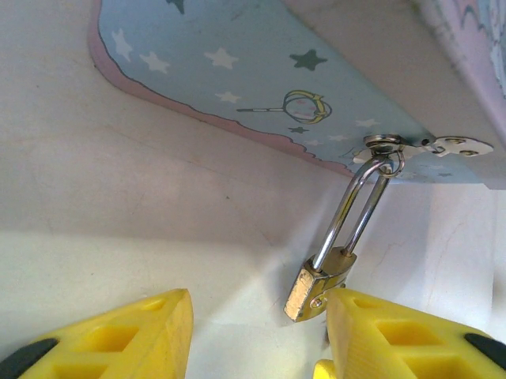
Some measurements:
**Question:** From the tips of the fingers, how far is it to the brass padlock at x=324, y=272? Reply in plain English.
**Answer:** 1.4 inches away.

